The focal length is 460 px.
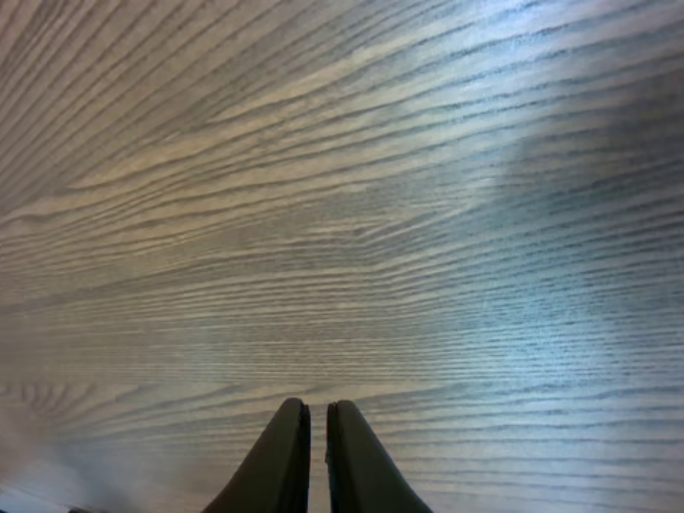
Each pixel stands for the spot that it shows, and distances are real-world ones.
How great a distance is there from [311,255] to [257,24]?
11.0 centimetres

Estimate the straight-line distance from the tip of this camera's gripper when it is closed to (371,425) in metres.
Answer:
0.193

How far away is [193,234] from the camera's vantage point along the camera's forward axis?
26.8cm

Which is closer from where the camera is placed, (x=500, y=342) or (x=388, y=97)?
(x=388, y=97)

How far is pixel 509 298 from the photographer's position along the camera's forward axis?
20.4 cm

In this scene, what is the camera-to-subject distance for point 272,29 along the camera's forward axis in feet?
0.639

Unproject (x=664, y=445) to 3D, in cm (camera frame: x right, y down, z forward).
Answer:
(13.8, 8.1, 20.4)

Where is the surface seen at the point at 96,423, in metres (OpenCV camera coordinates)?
(-0.242, 0.165, 0.441)

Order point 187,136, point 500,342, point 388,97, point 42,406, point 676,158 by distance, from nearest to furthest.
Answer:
point 676,158, point 388,97, point 500,342, point 187,136, point 42,406

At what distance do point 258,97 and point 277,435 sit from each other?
0.173 metres

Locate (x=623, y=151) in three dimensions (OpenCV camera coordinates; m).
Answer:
(0.097, -0.036, 0.163)

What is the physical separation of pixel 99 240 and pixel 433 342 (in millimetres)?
233

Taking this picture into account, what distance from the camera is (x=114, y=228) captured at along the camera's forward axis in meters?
0.297

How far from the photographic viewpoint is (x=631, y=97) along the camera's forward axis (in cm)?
15.6

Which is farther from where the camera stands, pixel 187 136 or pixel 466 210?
pixel 187 136

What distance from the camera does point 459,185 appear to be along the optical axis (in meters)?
0.192

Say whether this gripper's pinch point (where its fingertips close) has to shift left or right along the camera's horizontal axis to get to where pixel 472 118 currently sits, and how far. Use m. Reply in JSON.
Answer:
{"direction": "right", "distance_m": 0.055}

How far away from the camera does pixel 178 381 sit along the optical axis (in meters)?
0.343

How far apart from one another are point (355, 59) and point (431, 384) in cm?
16.1

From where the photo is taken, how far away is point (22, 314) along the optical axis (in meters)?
0.408

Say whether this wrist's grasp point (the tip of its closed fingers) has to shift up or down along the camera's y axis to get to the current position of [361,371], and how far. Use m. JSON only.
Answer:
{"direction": "down", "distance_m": 0.029}

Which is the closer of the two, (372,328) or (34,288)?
(372,328)

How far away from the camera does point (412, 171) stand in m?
0.197

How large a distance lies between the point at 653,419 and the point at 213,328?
9.34 inches

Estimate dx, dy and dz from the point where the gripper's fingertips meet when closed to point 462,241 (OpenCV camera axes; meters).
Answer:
(0.057, -0.041, 0.107)

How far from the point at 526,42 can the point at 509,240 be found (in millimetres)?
74

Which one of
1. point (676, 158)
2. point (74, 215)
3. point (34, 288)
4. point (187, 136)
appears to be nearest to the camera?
point (676, 158)
